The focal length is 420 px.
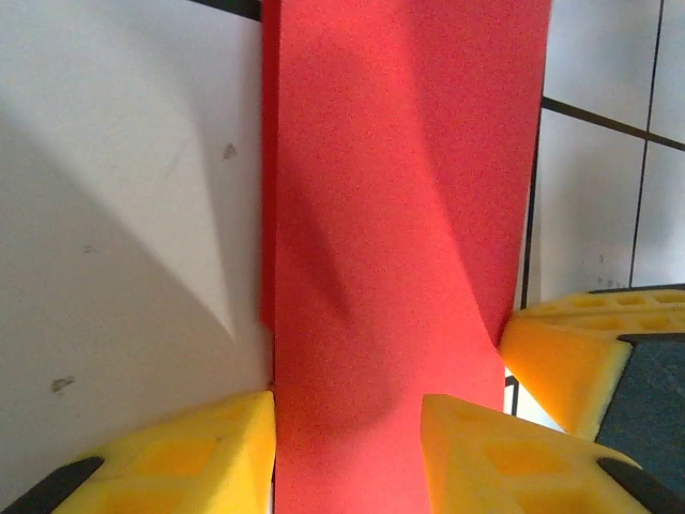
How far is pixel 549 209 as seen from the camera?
15.8 cm

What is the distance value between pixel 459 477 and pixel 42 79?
90 mm

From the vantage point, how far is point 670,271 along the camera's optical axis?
248 millimetres

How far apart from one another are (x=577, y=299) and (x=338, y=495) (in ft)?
0.346

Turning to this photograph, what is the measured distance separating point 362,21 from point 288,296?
0.206 ft

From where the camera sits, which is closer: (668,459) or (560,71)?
(668,459)

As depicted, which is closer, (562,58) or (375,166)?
(375,166)

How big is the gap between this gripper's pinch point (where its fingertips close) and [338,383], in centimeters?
1.2

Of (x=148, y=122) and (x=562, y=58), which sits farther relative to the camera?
(x=562, y=58)

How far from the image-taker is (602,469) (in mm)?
62

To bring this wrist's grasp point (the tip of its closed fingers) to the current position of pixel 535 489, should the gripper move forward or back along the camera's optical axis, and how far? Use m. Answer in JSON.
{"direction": "back", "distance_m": 0.035}

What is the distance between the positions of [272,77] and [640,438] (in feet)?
0.432

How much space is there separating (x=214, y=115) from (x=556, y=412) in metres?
0.124

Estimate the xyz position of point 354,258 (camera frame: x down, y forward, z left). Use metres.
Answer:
(0.000, 0.102, -0.003)

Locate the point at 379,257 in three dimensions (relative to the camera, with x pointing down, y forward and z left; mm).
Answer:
(0, 107, -10)

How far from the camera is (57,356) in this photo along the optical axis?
7.0 centimetres

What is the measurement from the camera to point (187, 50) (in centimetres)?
7.6

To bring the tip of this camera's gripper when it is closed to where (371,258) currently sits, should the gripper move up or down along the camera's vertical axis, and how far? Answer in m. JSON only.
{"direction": "up", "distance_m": 0.034}

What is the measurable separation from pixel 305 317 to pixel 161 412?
0.035 meters

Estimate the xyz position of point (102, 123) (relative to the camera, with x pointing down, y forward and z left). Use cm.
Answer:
(-2.3, 7.0, 4.0)

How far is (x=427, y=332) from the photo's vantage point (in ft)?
0.401

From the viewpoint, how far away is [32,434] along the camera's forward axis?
0.069 meters

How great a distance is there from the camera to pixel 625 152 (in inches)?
7.54

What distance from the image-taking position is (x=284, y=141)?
0.086m

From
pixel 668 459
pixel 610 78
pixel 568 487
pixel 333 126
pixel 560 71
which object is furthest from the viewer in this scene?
pixel 610 78

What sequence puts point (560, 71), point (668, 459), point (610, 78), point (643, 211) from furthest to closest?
point (643, 211) → point (610, 78) → point (560, 71) → point (668, 459)

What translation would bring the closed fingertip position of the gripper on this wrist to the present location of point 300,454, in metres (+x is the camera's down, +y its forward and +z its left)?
(0.013, 0.007, 0.011)
